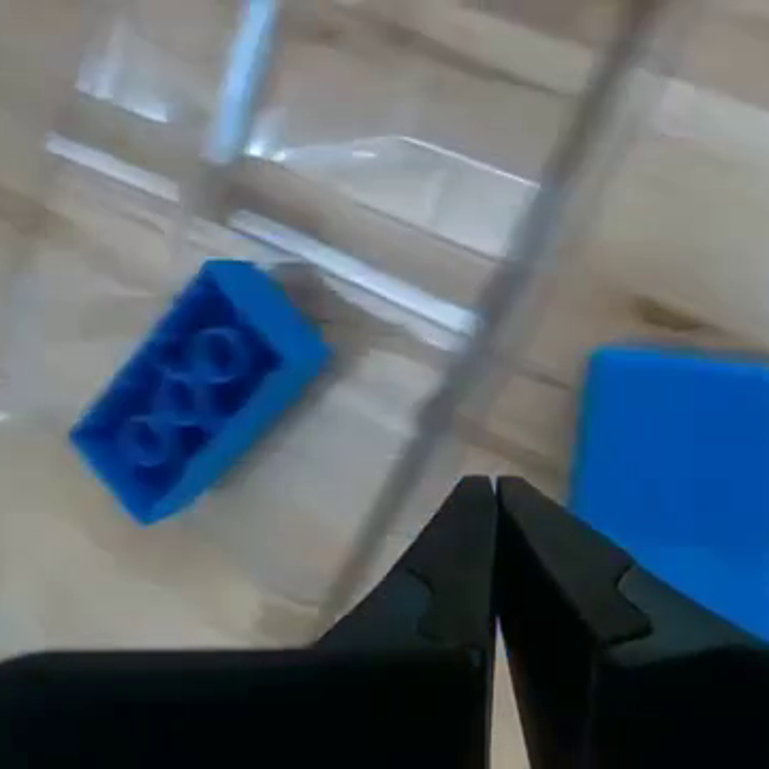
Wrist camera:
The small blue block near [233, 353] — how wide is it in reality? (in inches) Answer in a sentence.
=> The real width of the small blue block near [233, 353] is roughly 1.4 in.
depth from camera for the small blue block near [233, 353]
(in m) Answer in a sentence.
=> The camera sees the small blue block near [233, 353] at a depth of 0.168 m.
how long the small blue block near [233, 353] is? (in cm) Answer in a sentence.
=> In the real world, the longest dimension of the small blue block near [233, 353] is about 7.1 cm.
